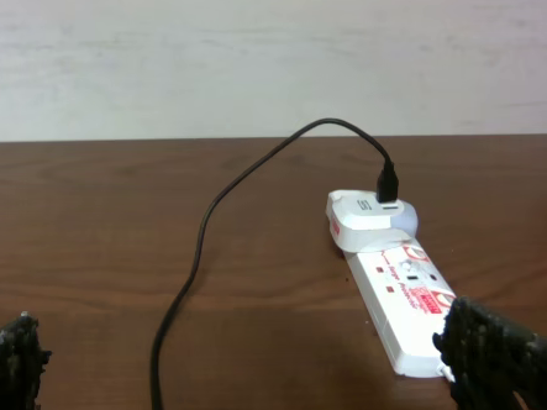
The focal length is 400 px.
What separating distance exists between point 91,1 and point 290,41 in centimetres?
26.8

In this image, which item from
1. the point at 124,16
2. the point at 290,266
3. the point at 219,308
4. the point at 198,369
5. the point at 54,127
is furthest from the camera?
the point at 54,127

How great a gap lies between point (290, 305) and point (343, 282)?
0.056 meters

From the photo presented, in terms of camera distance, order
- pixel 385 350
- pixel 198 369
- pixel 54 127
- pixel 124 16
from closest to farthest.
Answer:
1. pixel 198 369
2. pixel 385 350
3. pixel 124 16
4. pixel 54 127

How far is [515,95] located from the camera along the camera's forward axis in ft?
2.089

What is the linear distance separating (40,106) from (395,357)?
0.560 meters

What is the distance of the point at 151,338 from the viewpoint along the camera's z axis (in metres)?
0.289

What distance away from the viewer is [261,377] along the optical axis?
10.64 inches

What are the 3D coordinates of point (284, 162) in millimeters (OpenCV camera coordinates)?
(13, -57, 544)

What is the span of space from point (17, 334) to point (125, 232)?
0.328m

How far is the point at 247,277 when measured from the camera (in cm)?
35.1

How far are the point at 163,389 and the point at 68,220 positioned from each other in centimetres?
23.7

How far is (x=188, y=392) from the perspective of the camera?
25.6 centimetres

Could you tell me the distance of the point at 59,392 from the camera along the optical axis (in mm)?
248

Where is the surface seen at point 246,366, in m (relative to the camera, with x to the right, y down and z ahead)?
(-0.019, 0.111, 0.277)

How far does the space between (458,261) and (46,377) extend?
353 millimetres

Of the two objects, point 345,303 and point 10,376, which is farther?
point 345,303

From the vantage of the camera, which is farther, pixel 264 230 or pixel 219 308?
pixel 264 230

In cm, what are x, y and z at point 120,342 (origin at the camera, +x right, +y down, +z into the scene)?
(-11.2, 10.1, 28.4)

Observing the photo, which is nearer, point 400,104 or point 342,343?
point 342,343

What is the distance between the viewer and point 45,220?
40.6 cm

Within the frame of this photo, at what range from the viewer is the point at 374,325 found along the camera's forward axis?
315 millimetres

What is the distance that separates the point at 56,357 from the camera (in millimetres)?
268
